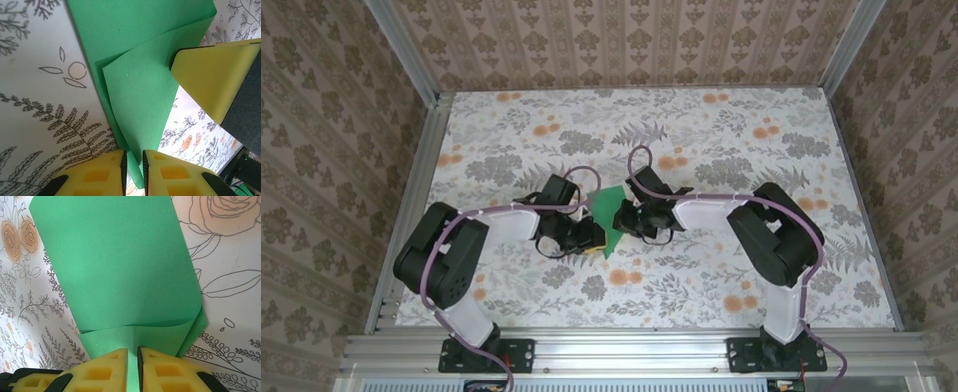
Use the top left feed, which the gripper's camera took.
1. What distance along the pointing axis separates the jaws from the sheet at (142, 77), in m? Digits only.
0.013
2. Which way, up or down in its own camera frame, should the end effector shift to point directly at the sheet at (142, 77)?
up
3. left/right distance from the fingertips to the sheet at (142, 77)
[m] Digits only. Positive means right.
0.004
